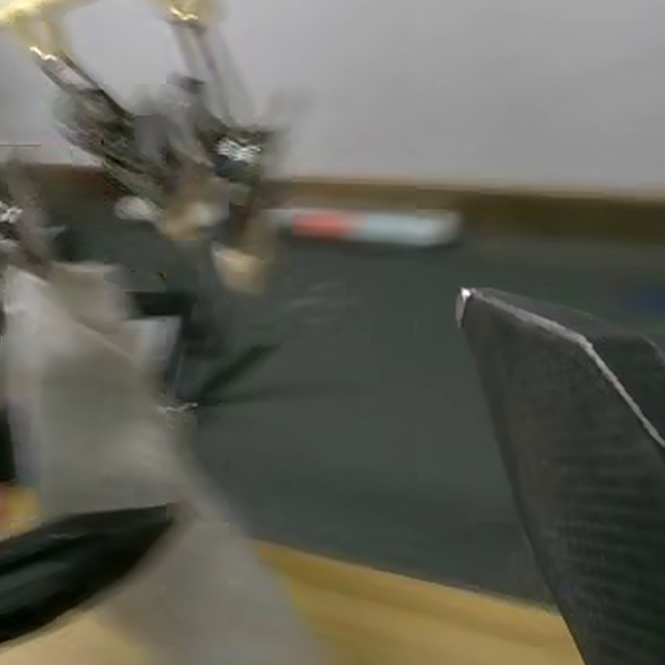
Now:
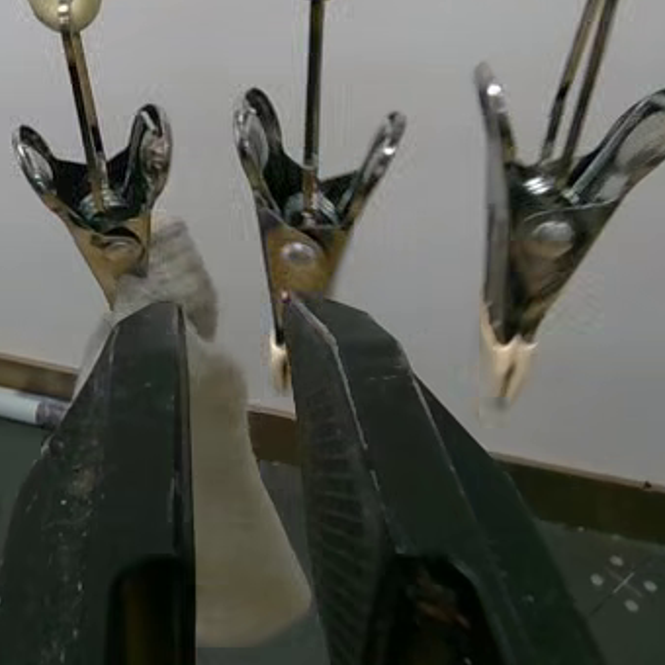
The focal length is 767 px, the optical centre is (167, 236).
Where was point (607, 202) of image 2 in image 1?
moved
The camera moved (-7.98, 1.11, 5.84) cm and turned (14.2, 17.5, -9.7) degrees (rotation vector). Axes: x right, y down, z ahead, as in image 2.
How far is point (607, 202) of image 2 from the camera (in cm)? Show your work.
Same point in image 1: it moved, so can't triangulate
Depth ≈ 17.9 cm
